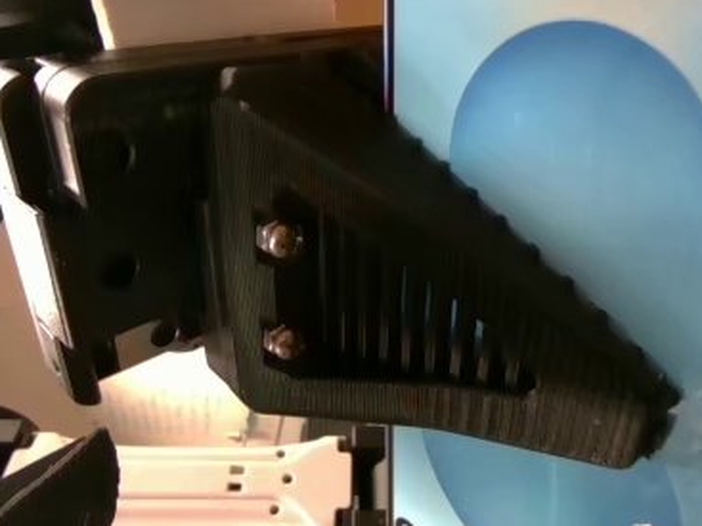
Judging by eye, the surface at (x=77, y=205) is 0.103m from the camera.
From the viewpoint, the surface at (x=16, y=184) is farther than the surface at (x=578, y=234) by approximately 0.024m.
The real-world distance between the surface at (x=16, y=184) and the surface at (x=578, y=234) is approximately 0.086m.
The surface at (x=454, y=377) lies at roughly 0.092m from the camera.
In the real scene, the surface at (x=454, y=377) and the surface at (x=10, y=184) are separated by 0.076m, point to point.
